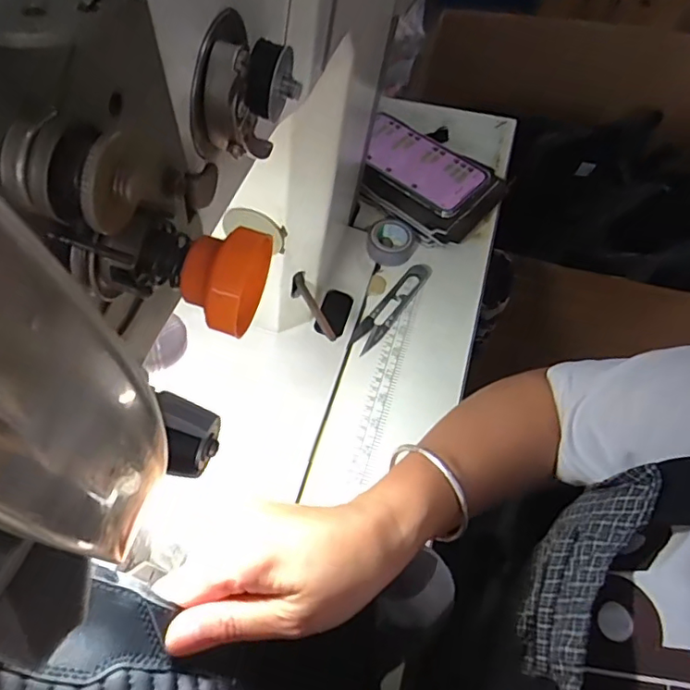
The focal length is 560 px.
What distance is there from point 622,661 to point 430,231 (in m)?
0.410

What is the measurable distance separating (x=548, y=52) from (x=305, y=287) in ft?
3.012

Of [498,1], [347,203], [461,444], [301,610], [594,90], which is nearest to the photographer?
[301,610]

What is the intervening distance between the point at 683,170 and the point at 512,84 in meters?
0.402

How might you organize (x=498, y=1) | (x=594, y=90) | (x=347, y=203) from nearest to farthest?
1. (x=347, y=203)
2. (x=594, y=90)
3. (x=498, y=1)

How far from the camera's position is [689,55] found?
40.15 inches

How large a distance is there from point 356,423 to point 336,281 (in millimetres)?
153

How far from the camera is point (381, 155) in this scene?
61.3 centimetres

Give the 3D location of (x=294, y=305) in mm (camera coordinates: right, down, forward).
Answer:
(-46, -36, 512)

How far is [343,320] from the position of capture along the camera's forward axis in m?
0.536

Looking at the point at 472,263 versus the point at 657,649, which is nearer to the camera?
the point at 657,649

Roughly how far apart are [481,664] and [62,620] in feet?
1.283

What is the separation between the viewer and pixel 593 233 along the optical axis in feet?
3.219

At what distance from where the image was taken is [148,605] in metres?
0.250

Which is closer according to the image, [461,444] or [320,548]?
[320,548]

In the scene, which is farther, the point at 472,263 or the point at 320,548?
the point at 472,263

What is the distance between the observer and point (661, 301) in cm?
71.1

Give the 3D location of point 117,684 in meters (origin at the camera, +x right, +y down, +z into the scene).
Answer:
(-0.095, 0.143, 0.234)

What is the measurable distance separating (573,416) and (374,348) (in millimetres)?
202

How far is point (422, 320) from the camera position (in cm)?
54.4

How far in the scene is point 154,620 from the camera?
24.8 centimetres

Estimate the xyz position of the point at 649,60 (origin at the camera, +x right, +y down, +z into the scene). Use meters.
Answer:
(0.574, -0.535, 1.050)

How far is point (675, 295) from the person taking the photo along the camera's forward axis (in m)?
0.706
